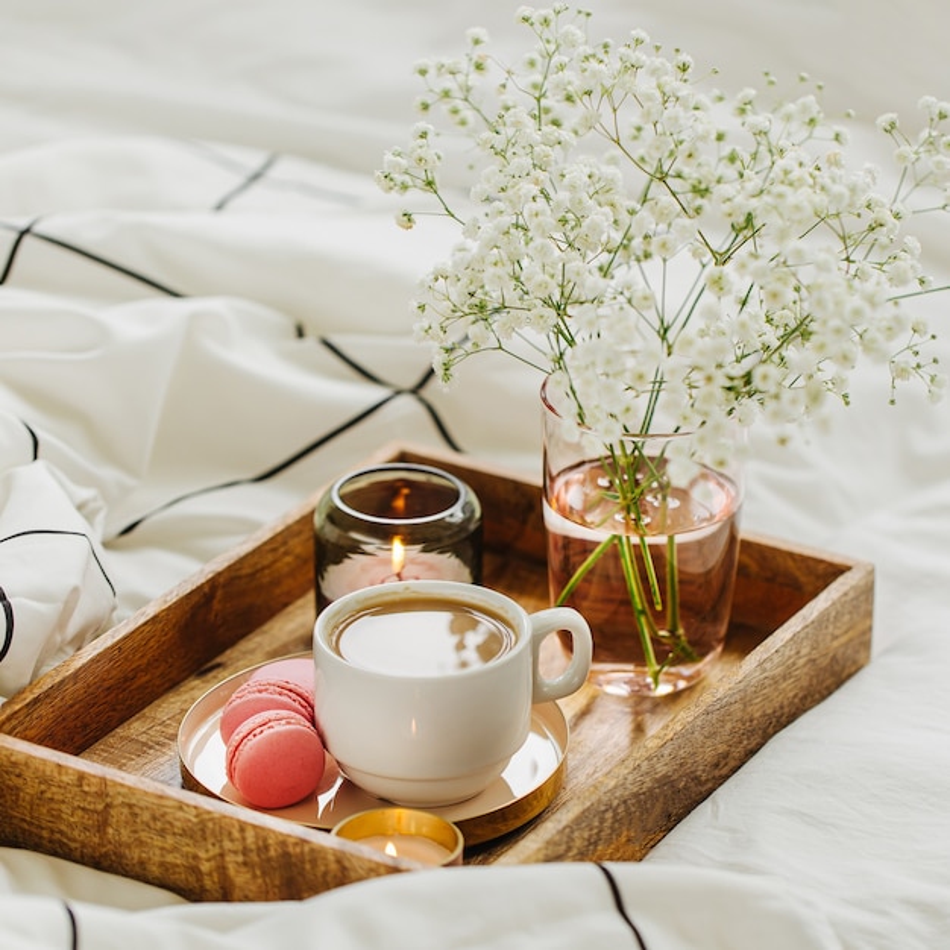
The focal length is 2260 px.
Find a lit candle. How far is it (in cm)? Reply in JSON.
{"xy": [395, 530], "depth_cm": 99.2}
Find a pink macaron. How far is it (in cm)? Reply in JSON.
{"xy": [275, 759], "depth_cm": 88.4}
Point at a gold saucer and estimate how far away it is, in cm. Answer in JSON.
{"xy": [348, 797], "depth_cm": 90.0}
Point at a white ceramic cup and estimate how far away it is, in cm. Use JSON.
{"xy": [427, 703], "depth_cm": 85.8}
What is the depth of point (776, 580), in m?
1.073
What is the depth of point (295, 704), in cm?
92.4
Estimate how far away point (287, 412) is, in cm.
126.1
